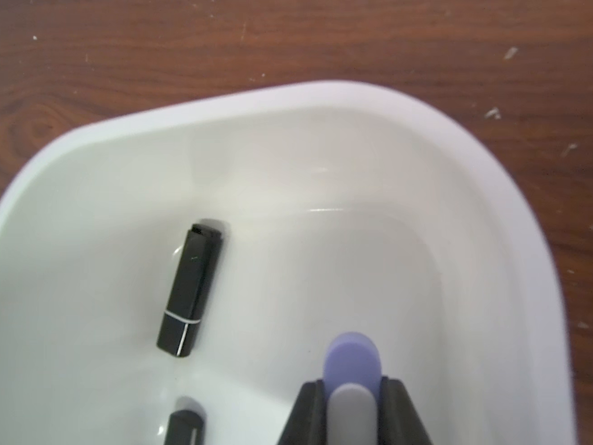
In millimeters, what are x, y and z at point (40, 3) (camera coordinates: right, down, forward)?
(-184, -149, 253)

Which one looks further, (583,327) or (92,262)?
(92,262)

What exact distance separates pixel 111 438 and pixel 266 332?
7.7cm

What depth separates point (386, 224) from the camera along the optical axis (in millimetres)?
124

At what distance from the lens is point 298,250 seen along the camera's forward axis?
5.52 inches

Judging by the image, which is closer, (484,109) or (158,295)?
(484,109)

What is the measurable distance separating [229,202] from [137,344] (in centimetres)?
7.5

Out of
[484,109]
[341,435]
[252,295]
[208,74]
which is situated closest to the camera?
[341,435]

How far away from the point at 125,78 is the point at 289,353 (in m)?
0.185

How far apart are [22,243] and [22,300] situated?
1.9 cm

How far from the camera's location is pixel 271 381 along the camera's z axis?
0.455ft

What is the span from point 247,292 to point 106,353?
0.201 feet

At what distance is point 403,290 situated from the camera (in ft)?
0.392

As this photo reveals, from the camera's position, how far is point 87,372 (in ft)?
0.442

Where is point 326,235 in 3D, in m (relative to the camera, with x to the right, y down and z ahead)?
(0.015, 0.006, 0.135)

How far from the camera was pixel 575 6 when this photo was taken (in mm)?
107

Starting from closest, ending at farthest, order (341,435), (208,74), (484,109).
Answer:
(341,435), (484,109), (208,74)

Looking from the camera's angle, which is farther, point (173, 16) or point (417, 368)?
point (173, 16)

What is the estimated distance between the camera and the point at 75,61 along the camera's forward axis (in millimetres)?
228

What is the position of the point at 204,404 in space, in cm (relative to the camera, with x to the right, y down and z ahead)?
(-4.3, 8.2, 15.3)

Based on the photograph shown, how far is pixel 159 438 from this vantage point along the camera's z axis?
15.6 centimetres

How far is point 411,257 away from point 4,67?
12.57 inches

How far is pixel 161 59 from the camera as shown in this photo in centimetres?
19.5
